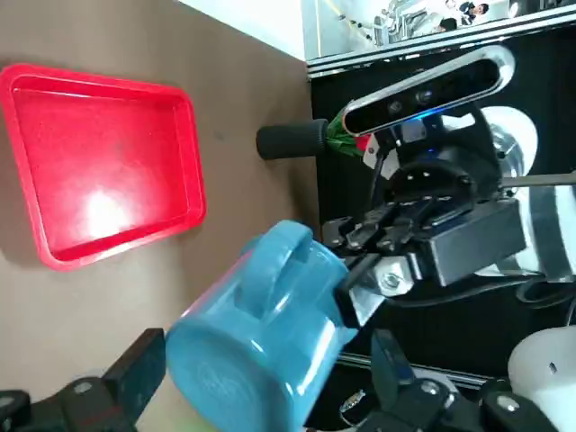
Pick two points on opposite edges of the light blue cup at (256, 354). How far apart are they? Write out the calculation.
Real size ≈ 9.2 cm
Endpoints: (201, 414), (342, 264)
Apparent size = √((342 − 201)² + (414 − 264)²) = 206 px
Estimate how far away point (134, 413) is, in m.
0.12
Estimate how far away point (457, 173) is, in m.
0.22
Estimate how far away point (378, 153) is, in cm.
26.2
